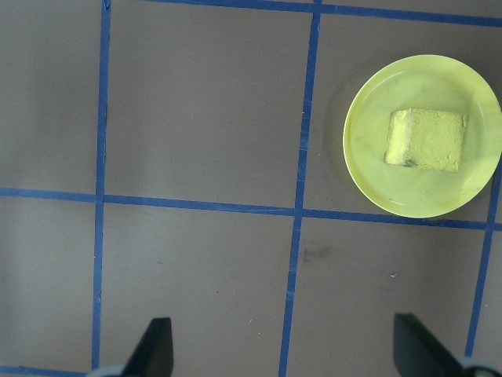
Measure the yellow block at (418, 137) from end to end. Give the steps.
Actual size ≈ 8.0 cm
Endpoints: (387, 133), (462, 144)
Apparent size = √((462 − 387)² + (144 − 133)²) = 76 px
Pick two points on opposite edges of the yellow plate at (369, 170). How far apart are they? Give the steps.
Actual size ≈ 18.5 cm
Endpoints: (422, 55), (422, 217)
Apparent size = 217 − 55 = 162 px
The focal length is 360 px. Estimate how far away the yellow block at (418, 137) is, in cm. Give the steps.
Depth = focal length × actual size ÷ apparent size = 360 × 8.0 ÷ 76 = 37.9 cm
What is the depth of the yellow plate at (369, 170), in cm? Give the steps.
Depth = focal length × actual size ÷ apparent size = 360 × 18.5 ÷ 162 = 41.1 cm
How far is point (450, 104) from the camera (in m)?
0.424
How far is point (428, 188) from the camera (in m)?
0.435
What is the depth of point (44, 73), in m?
0.425
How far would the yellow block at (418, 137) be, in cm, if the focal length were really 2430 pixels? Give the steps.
Depth = focal length × actual size ÷ apparent size = 2430 × 8.0 ÷ 76 = 255.8 cm
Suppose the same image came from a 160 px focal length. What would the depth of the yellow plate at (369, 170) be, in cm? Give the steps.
Depth = focal length × actual size ÷ apparent size = 160 × 18.5 ÷ 162 = 18.3 cm
